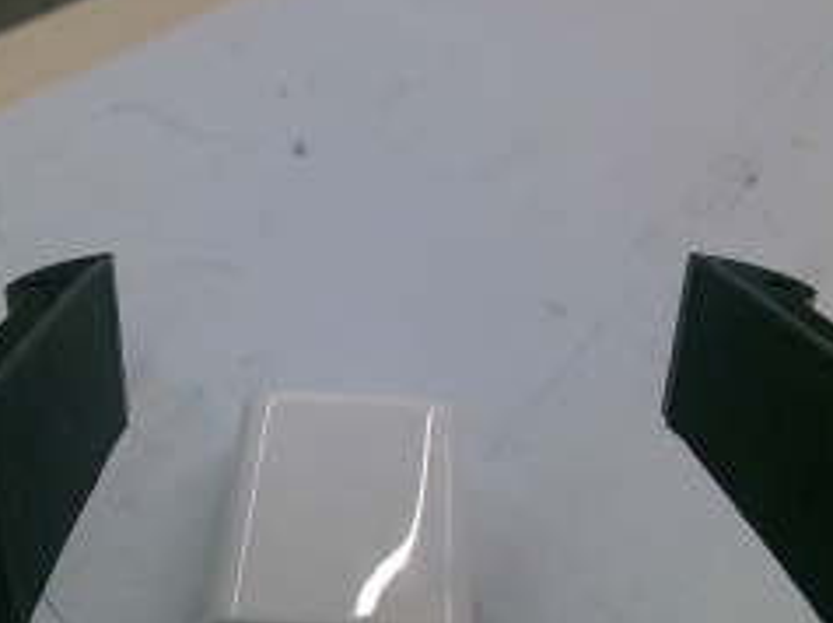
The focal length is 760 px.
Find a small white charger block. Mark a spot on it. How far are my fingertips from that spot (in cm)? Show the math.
Where the fingertips would meet: pixel (398, 336), depth ≈ 11.2 cm
Small white charger block: pixel (341, 537), depth ≈ 13.7 cm
Forward = object depth - fingertip depth = 13.7 - 11.2 = 2.5 cm
Right of the fingertips ≈ -0.8 cm
Down from the fingertips ≈ 3.8 cm
Distance = sqrt(forward^2 + right^2 + down^2) = sqrt(2.5^2 + (-0.8)^2 + 3.8^2) = 4.6 cm
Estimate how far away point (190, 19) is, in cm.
31.5
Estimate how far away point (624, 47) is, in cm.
30.1
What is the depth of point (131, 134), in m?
0.258
